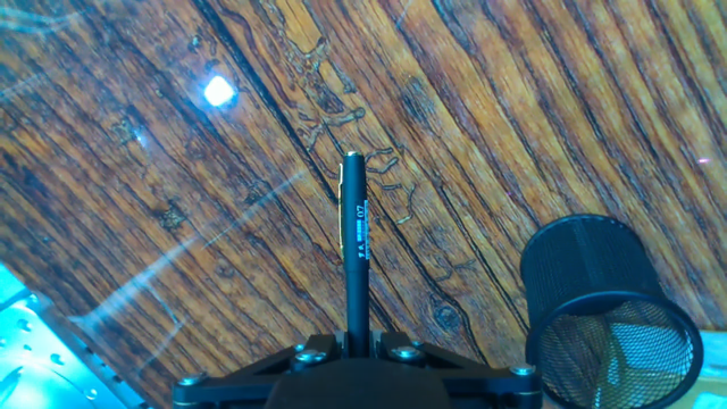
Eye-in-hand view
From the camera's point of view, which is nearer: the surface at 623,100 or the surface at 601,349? I'd say the surface at 623,100.
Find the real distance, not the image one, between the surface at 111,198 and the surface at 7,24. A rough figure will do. Estimated: 15 centimeters.
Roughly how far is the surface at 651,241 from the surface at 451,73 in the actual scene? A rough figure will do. ~18 centimeters
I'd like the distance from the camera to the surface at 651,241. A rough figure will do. Looks like 35 centimeters.
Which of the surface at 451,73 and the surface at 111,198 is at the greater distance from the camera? Looks like the surface at 111,198.
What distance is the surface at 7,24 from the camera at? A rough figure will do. It's about 37 centimeters away.
